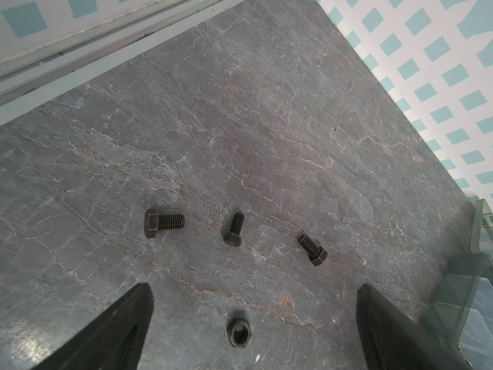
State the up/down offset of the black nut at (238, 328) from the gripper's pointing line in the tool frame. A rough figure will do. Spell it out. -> Down thirteen centimetres.
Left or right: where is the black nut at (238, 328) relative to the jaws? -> Left.
